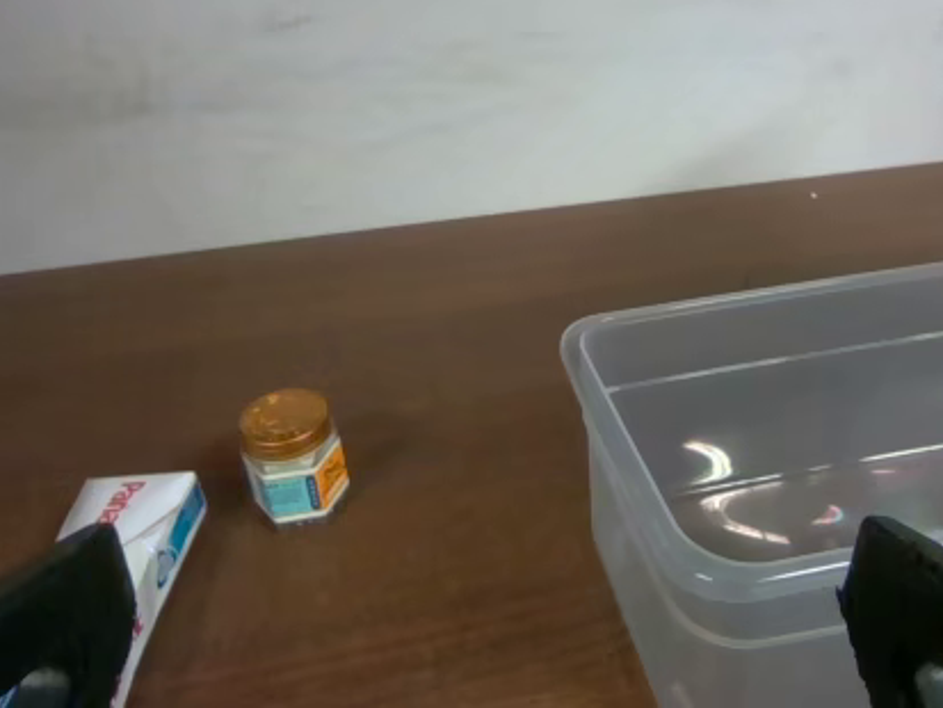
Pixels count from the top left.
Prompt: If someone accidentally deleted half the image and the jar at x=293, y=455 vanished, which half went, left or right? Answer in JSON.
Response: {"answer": "left"}

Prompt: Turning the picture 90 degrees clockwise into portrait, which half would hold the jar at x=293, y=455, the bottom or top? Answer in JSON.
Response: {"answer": "top"}

